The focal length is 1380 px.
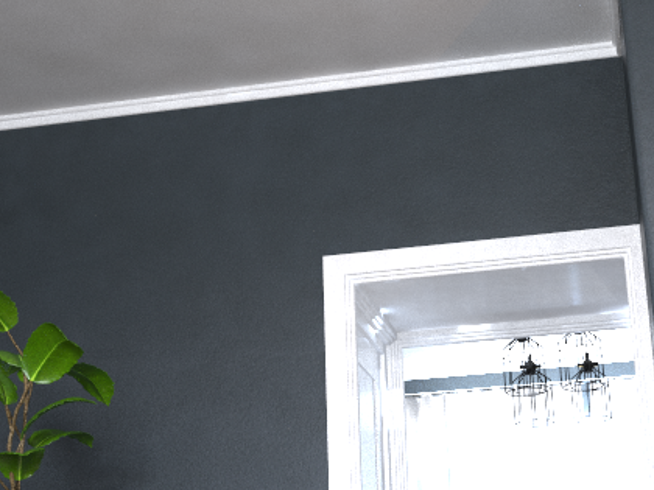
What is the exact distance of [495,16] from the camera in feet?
15.8

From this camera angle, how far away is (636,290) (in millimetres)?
4698

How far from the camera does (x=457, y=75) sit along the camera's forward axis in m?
5.15

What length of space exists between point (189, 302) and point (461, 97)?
1.26 m

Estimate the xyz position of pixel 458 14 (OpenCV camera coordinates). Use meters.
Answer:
(0.46, -0.80, 4.81)

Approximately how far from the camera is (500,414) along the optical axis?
9277 millimetres

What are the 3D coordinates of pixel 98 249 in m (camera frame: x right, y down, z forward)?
(-0.86, 0.02, 5.27)

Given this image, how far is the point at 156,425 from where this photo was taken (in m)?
5.00

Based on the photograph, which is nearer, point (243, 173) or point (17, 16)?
point (17, 16)

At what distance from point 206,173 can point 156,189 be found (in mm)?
202

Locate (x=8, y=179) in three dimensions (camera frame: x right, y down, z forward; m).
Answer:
(-1.23, -0.25, 5.46)

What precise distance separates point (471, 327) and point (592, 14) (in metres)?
1.54

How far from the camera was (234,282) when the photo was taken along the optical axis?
201 inches

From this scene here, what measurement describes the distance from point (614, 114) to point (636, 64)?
1.20m

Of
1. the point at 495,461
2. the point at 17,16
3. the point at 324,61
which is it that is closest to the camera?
the point at 17,16

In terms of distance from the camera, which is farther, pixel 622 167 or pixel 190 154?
pixel 190 154

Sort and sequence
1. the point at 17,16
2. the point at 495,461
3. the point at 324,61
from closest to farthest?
1. the point at 17,16
2. the point at 324,61
3. the point at 495,461

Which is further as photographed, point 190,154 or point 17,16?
point 190,154

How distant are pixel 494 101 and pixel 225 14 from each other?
104 centimetres

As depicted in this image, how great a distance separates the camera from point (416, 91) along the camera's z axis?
17.0 ft

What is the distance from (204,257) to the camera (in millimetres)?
5164

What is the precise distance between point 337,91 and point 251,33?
48 centimetres

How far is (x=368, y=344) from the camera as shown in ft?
18.2
